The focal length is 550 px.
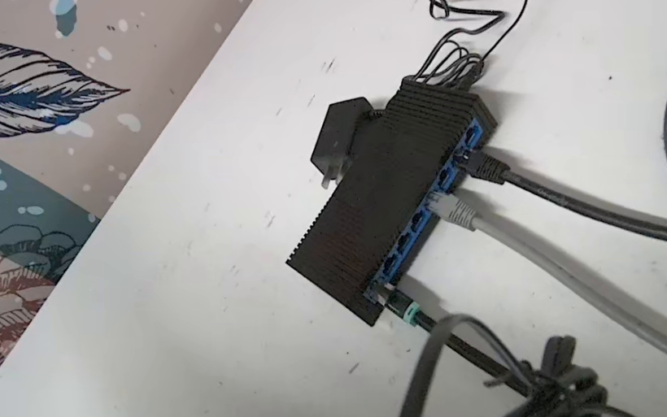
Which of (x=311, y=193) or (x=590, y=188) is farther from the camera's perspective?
(x=311, y=193)

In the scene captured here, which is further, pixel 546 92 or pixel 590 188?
pixel 546 92

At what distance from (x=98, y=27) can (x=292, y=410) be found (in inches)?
20.59

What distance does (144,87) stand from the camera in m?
0.71

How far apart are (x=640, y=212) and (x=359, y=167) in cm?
16.9

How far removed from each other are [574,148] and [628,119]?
0.098ft

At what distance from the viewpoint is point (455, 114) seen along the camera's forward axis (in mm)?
325

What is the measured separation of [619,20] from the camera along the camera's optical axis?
1.057ft

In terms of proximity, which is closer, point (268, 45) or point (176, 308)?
point (176, 308)

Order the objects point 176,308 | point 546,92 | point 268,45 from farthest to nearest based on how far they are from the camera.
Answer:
point 268,45 > point 176,308 > point 546,92

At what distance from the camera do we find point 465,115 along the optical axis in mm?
321

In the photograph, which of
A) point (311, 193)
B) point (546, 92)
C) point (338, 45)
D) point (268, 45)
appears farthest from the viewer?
point (268, 45)

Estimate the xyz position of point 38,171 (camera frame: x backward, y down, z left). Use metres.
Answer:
(-0.660, -0.037, 0.329)

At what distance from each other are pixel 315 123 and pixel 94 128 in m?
0.34

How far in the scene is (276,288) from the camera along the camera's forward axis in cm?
39.1

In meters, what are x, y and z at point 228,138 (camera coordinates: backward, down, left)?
(-0.554, -0.062, 0.099)

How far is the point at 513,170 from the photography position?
0.31 metres

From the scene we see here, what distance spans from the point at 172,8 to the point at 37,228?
11.59 inches

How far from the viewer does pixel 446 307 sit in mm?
293

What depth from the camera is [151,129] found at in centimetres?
72.7

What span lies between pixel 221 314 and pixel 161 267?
116mm

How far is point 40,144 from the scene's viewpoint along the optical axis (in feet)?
2.16

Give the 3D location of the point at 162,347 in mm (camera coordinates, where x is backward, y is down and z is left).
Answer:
(-442, 104, 132)
